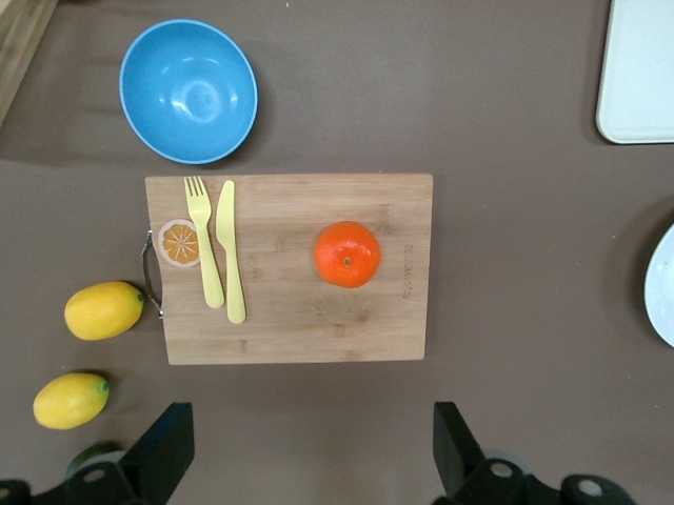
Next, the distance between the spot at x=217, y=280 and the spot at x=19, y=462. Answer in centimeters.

40.0 centimeters

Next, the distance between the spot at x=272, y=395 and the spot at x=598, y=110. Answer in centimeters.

53.3 centimeters

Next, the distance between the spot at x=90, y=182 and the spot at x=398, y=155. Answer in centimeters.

36.1 centimeters

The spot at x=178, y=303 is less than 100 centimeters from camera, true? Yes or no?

yes

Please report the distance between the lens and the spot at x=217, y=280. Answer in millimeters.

487 millimeters

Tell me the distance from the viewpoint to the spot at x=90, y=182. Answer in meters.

0.472 meters

